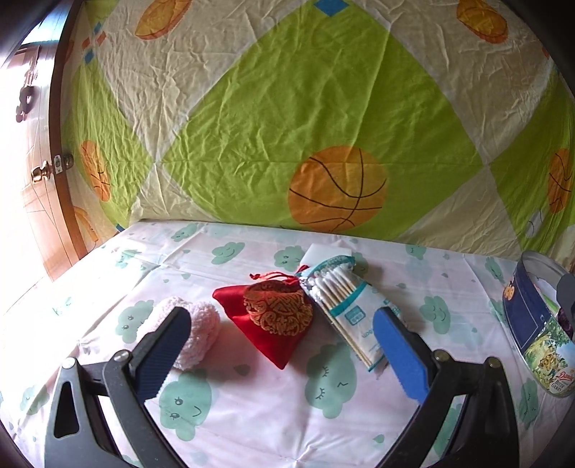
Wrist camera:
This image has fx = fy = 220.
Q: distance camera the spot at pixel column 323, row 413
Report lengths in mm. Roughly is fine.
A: 126 millimeters
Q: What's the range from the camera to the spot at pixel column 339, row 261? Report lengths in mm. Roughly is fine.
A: 219 millimeters
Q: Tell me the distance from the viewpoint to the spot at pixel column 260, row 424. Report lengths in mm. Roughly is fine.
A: 119 millimeters
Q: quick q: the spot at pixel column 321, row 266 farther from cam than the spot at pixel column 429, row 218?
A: no
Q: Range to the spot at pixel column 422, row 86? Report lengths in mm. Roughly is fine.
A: 188 millimeters
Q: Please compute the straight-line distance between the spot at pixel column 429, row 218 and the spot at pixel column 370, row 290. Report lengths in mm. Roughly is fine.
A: 217 millimeters
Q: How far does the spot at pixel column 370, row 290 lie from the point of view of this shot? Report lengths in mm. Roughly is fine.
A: 194 millimeters
